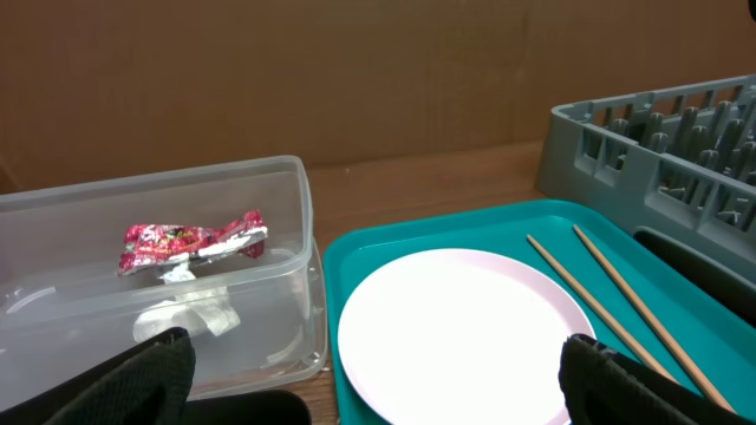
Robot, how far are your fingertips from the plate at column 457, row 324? 9.1 in
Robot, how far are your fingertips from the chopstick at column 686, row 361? 11.2 in
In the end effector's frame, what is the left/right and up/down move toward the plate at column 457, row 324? 2.5 in right / 5.7 in down
